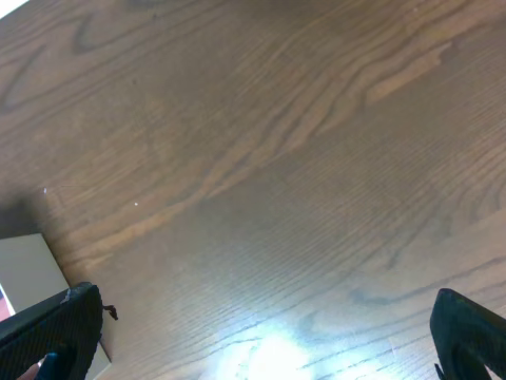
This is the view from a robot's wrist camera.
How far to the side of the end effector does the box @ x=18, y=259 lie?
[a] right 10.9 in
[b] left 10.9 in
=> b
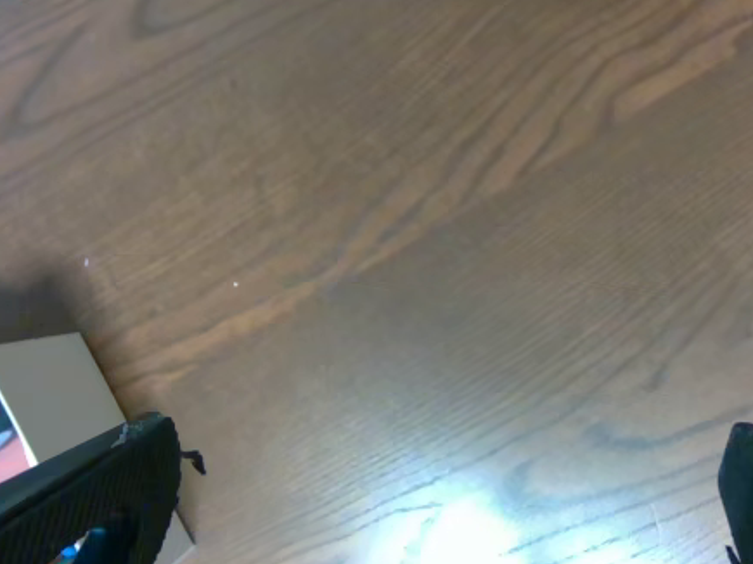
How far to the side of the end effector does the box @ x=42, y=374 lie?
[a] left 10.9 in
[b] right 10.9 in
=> a
